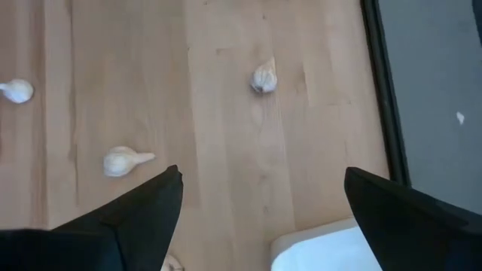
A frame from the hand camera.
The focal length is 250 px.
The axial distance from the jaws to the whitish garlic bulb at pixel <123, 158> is 22 centimeters.
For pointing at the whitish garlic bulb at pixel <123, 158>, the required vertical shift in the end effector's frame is down.
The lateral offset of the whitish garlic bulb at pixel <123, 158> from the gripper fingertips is 18 centimeters left.
